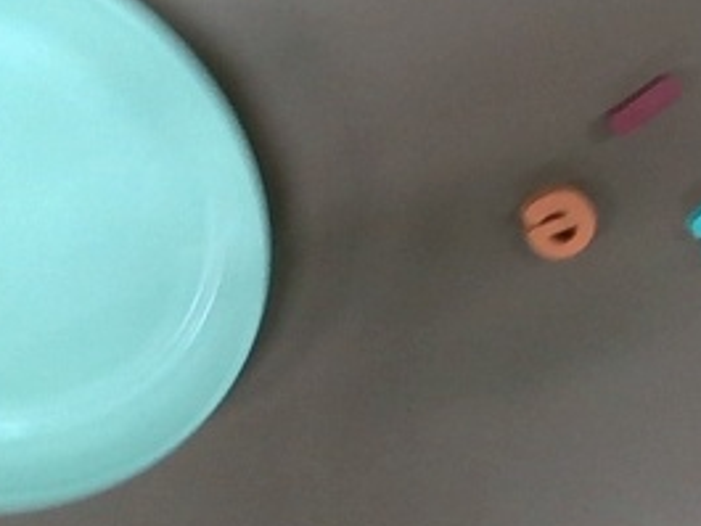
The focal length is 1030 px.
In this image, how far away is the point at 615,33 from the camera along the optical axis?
341 mm

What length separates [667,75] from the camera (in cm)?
34.7

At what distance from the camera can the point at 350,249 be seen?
0.37m

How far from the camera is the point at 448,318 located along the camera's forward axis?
14.96 inches

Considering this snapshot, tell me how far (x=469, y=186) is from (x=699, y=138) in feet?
0.28

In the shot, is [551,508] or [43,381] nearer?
[43,381]

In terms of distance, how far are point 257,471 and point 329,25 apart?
17.2 cm

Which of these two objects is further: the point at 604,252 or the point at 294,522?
the point at 294,522

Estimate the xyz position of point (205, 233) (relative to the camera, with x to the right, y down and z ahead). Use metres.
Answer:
(-0.046, -0.009, 0.353)

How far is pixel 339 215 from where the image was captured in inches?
14.37

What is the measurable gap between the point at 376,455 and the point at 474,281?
3.20 inches

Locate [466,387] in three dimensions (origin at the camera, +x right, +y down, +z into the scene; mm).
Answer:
(45, 48, 391)

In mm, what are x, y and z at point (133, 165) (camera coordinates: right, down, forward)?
(-68, -31, 348)

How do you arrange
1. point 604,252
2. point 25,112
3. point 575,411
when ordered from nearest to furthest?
point 25,112 → point 604,252 → point 575,411

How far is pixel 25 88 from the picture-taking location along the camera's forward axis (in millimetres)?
341

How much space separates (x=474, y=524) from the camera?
0.41 m

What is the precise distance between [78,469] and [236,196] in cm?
11.7

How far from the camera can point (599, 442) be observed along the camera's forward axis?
0.40m

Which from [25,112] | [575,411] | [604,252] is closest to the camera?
[25,112]

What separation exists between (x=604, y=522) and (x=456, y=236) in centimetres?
14.3

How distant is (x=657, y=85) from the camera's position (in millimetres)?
344

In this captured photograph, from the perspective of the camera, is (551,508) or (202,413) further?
(551,508)
